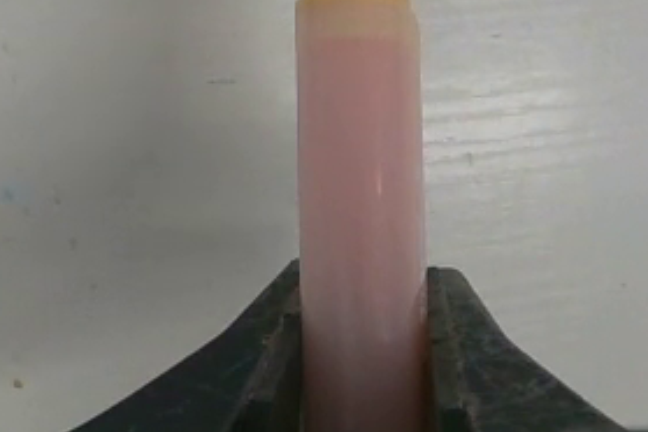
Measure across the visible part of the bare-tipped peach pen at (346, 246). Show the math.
Physical size ≈ 1.5 cm
Edges: (301, 248), (424, 244)
Size in pixels = √((424 - 301)² + (248 - 244)²) = 123 px
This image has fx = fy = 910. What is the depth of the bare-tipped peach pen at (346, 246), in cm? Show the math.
Depth = focal length · physical size / size in pixels = 910 · 1.5 / 123 = 11.1 cm
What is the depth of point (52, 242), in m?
0.156
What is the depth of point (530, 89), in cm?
18.2
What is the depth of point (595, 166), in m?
0.194
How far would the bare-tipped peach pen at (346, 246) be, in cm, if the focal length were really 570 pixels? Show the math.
Depth = focal length · physical size / size in pixels = 570 · 1.5 / 123 = 7.0 cm
